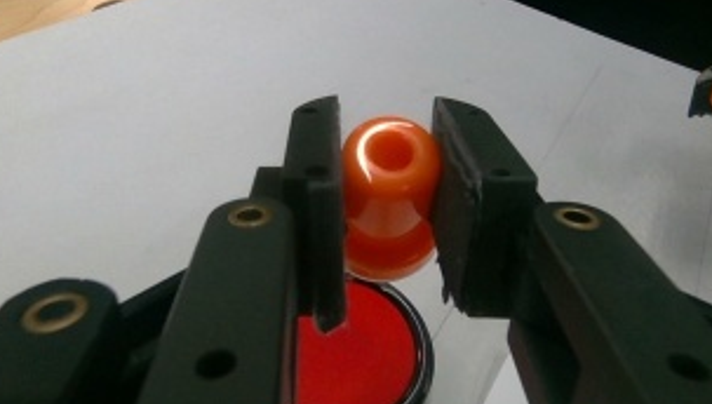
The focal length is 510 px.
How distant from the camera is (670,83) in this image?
39.2 centimetres

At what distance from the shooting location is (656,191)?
295mm

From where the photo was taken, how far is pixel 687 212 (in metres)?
0.285

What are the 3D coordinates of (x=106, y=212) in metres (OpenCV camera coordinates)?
(-0.108, 0.005, 0.219)

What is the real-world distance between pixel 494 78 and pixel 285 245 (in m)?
0.319

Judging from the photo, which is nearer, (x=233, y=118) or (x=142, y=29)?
(x=233, y=118)

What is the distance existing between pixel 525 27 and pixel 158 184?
0.326 m

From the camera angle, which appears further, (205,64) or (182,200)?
(205,64)

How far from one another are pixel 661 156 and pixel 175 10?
335 millimetres

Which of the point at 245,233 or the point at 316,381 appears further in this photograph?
the point at 316,381

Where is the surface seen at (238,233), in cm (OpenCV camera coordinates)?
(-1.6, 0.4, 6.9)

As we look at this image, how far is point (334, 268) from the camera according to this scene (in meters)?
0.079

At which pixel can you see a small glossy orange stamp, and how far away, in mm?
(388, 193), 96 mm

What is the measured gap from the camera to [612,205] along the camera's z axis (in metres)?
0.279

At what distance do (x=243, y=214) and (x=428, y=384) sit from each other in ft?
0.417

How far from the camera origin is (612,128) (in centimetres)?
33.5

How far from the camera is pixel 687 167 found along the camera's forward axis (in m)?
0.316

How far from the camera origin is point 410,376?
0.583ft
